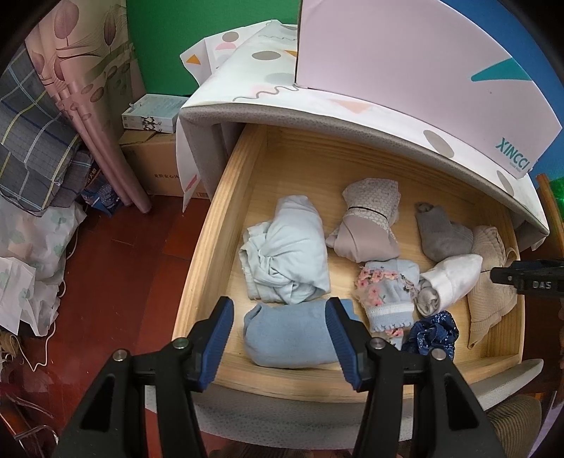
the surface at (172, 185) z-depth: 58.7 cm
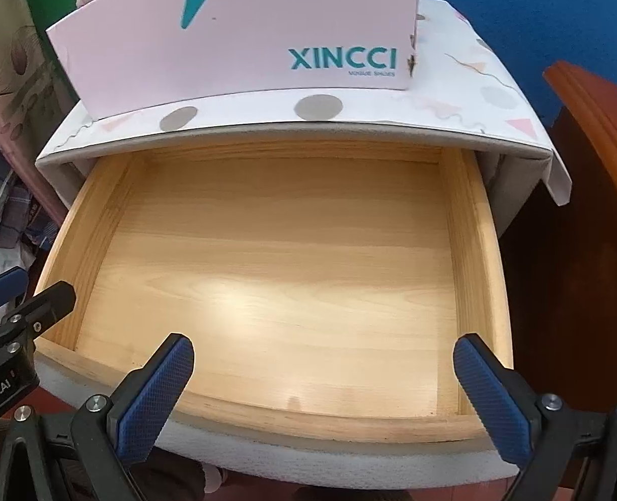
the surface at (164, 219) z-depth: 30.4 cm
